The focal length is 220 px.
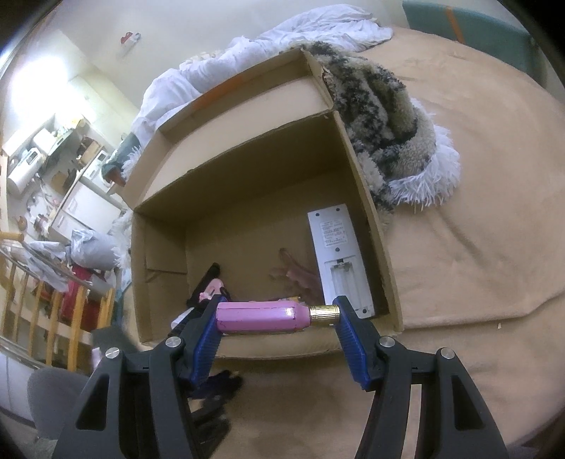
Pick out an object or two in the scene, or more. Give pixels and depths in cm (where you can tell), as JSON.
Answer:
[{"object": "gold cap", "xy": [325, 315], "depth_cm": 10.1}, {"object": "shaggy patterned throw", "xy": [384, 134], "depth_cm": 24.8}, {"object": "remote", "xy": [337, 261], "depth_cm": 20.6}, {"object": "tan blanket", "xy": [476, 247]}, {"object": "wooden rail", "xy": [53, 317]}]

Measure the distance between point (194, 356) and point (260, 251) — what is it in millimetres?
210

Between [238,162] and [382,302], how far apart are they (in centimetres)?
19.8

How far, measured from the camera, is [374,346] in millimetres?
73

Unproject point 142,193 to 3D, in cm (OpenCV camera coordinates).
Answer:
(-20.0, -7.4, 26.3)

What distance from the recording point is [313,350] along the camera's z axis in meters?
0.139

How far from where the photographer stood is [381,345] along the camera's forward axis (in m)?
0.071

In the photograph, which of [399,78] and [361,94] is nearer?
[361,94]

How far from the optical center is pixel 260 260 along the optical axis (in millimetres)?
274

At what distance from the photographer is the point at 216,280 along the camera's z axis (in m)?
0.288

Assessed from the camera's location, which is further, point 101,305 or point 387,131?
point 101,305

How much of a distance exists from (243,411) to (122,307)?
1590mm

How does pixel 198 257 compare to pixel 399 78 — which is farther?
pixel 399 78

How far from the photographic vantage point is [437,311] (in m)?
0.170

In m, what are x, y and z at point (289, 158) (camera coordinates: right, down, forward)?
(0.008, -0.090, 0.217)

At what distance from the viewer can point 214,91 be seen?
0.910ft

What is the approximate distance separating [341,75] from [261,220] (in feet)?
0.777

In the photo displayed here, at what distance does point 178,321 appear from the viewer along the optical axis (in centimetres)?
25.8
